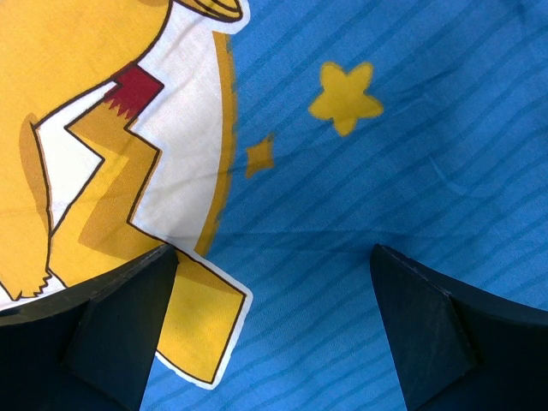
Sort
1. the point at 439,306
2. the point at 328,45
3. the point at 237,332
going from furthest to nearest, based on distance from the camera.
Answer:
the point at 237,332, the point at 328,45, the point at 439,306

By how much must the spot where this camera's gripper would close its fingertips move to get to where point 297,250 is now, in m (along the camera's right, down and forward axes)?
(0.011, -0.001, -0.005)

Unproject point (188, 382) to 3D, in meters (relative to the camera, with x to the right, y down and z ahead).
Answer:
(-0.041, 0.088, 0.165)

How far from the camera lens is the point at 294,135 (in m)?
0.130

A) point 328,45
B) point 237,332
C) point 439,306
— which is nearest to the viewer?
point 439,306

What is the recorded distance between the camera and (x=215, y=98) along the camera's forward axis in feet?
0.415

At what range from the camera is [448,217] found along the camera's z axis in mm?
137

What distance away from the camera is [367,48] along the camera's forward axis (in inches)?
4.72

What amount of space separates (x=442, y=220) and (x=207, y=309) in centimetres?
10.9

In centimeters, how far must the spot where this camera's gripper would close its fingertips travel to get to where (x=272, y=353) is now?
5.0

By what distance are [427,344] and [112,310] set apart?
0.087m

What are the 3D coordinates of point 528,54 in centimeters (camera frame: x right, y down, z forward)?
(9.1, -5.3, 11.8)

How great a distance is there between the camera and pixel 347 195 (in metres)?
0.136

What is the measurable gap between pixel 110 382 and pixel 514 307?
0.339 ft

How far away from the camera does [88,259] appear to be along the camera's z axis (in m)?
0.147

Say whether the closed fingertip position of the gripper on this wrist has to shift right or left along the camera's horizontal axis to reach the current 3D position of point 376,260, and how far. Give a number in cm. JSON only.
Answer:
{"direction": "right", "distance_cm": 4.3}

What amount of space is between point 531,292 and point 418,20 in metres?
0.123

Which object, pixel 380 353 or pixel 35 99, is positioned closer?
pixel 35 99

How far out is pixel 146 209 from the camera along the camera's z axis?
14.0cm

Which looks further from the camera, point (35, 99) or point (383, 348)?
point (383, 348)

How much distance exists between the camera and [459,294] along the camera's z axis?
0.281 ft

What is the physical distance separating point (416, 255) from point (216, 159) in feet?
0.305

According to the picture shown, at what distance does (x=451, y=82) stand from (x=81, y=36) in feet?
0.446

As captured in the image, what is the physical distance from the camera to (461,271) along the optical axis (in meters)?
0.144

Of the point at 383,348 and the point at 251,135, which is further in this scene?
the point at 383,348

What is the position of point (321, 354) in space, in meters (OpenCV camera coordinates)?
(0.024, 0.071, 0.159)

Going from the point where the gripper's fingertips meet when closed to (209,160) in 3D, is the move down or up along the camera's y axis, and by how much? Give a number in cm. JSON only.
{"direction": "up", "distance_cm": 3.8}
